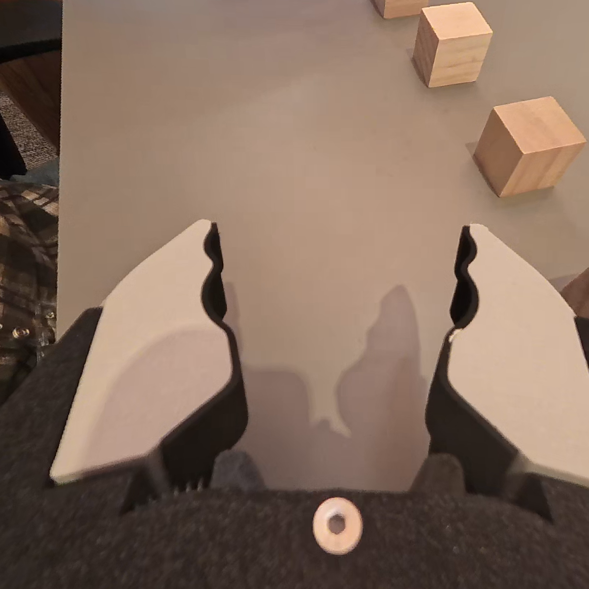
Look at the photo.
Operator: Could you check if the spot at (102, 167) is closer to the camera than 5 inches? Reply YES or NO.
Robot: NO
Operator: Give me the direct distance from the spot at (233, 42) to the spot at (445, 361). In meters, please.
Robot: Looks like 0.332 meters.
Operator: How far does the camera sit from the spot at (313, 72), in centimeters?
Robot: It's 28.9 centimeters away.
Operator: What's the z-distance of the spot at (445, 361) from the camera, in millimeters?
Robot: Looks like 76 millimeters.
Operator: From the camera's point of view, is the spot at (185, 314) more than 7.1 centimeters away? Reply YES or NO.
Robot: YES
